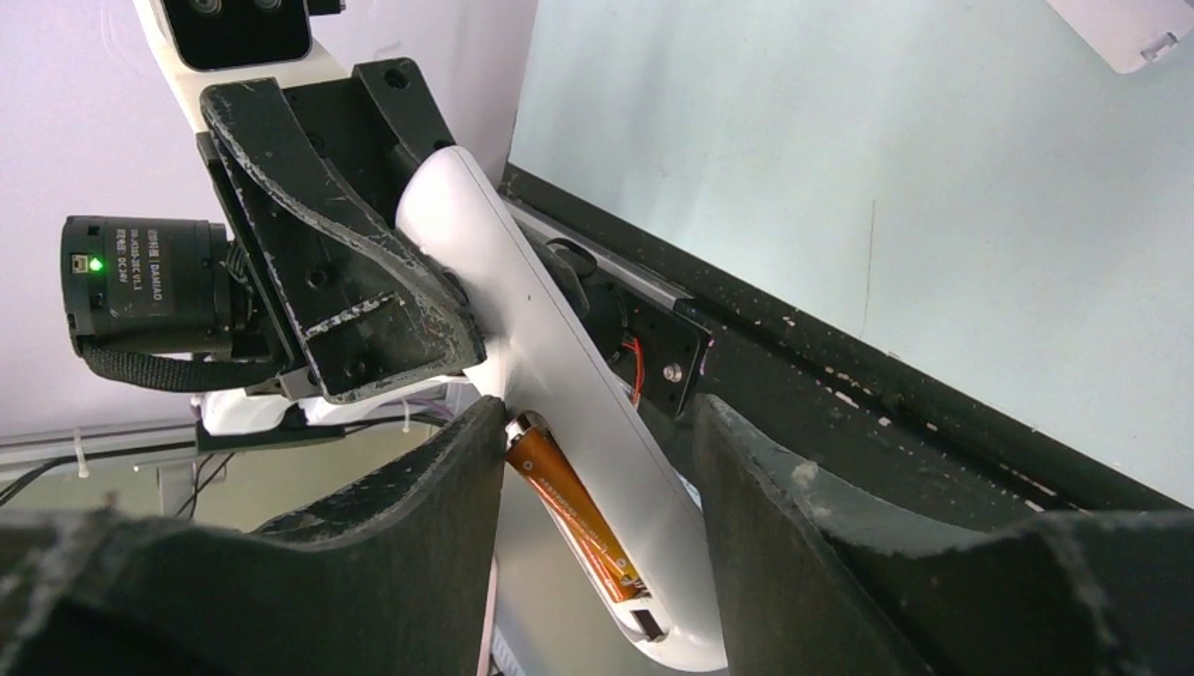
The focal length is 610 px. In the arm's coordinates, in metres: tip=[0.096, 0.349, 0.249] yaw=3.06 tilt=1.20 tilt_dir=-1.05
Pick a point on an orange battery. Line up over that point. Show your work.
Orange battery: at (537, 458)
Going straight down, the gripper lands at: (1011, 373)
Error right in the image ≈ -0.003 m
Error up in the image ≈ -0.011 m
Image right, in the arm's axes = (cos(yaw), sin(yaw)) = (cos(3.06), sin(3.06)) = (-0.997, 0.082)
Image up, in the arm's axes = (-sin(yaw), cos(yaw)) = (-0.082, -0.997)
Move = error right × image right + error up × image up = -0.003 × (-0.997, 0.082) + (-0.011) × (-0.082, -0.997) = (0.004, 0.011) m
New position = tip + move = (0.096, 0.349) + (0.004, 0.011) = (0.100, 0.360) m
Distance to move = √(0.004² + 0.011²) = 0.012 m
Lined up before the move (within 0.02 m)? 0.012 < 0.02, so yes
